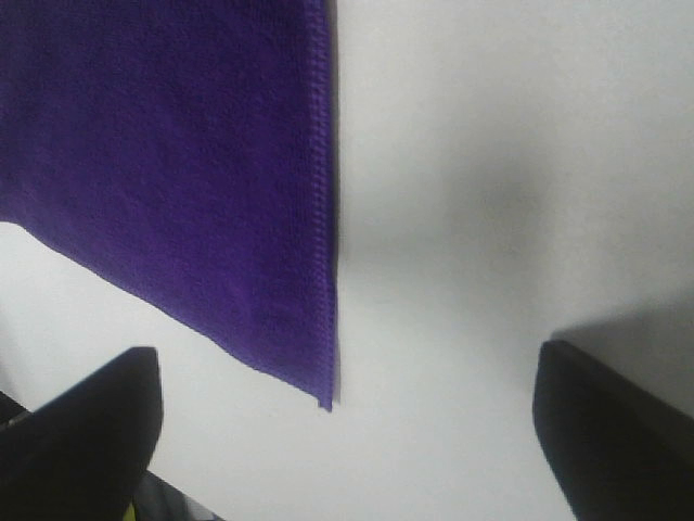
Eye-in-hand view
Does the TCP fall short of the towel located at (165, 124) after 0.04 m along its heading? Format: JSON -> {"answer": true}
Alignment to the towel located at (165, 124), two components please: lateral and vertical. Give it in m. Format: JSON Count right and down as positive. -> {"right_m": -0.052, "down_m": -0.048}
